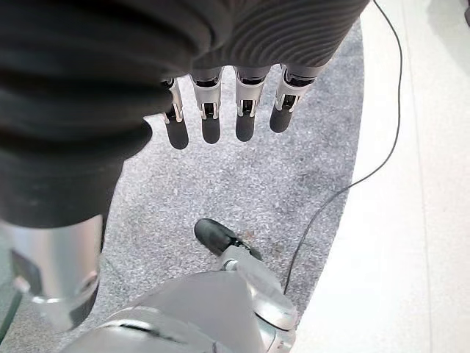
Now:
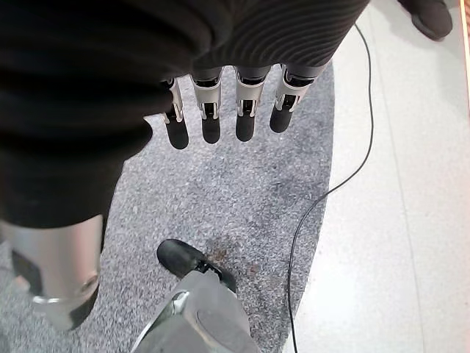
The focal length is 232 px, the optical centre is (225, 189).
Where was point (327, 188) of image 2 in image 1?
[351, 181]
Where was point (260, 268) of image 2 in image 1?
[284, 249]
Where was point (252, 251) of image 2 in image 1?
[278, 233]
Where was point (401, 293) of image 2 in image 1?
[413, 280]
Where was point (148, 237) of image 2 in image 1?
[186, 215]
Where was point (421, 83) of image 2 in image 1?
[450, 82]
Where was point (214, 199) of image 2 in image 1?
[245, 186]
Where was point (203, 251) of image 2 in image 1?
[234, 230]
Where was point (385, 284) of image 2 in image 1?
[398, 270]
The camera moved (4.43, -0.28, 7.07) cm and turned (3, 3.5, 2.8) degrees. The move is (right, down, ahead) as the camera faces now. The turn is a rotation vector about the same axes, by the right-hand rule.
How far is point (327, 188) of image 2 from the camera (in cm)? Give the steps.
In image 1: (351, 181)
Lens distortion: small
Without the rotation = (351, 181) rotated by (-3, -3.5, -2.8) degrees = (333, 188)
Shift in x = 333 - 327 = 6 px, too small to triangulate
Estimated depth ≈ 64.0 cm
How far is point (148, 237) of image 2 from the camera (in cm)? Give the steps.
In image 1: (186, 215)
Lens distortion: small
Without the rotation = (186, 215) rotated by (-3, -3.5, -2.8) degrees = (173, 230)
Shift in x = 173 - 148 = 25 px
Pixels from centre = 173 - 225 = -52 px
Depth = (focal length · move right - pixels from centre · move ahead) / shift = (232 · 4.43 - (-52) · 7.07) / 25 = (1027.76 - (-367.64)) / 25 = 1395.4 / 25 = 55.8 cm
